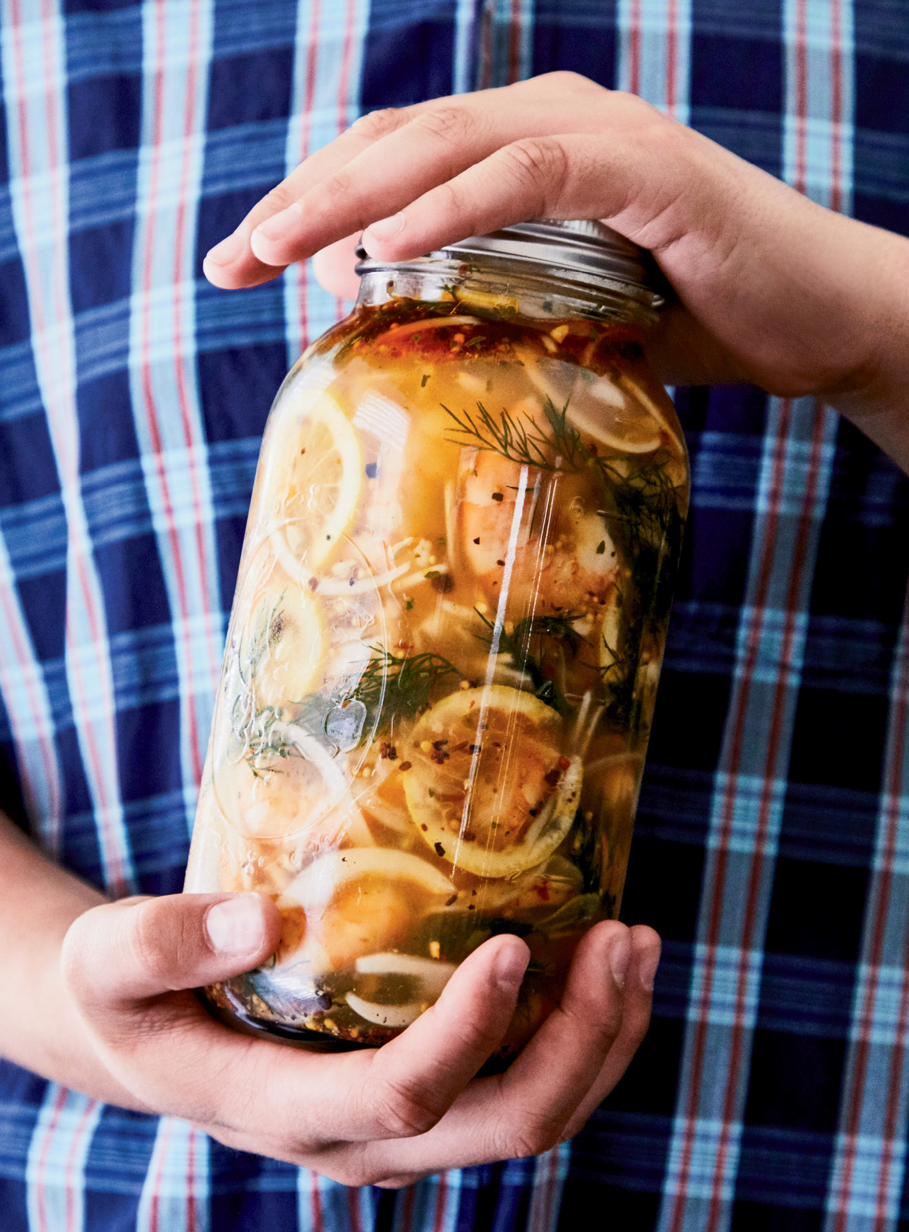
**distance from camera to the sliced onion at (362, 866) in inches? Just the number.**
15.1

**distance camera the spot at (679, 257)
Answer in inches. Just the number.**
16.1

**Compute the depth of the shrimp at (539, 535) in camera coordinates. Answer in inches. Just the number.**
15.4

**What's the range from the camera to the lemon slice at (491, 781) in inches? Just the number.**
15.3

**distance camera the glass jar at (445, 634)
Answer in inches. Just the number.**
15.1

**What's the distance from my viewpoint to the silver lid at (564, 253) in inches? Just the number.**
15.7

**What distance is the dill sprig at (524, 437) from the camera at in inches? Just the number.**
15.3

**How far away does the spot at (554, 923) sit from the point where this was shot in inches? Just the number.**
15.9

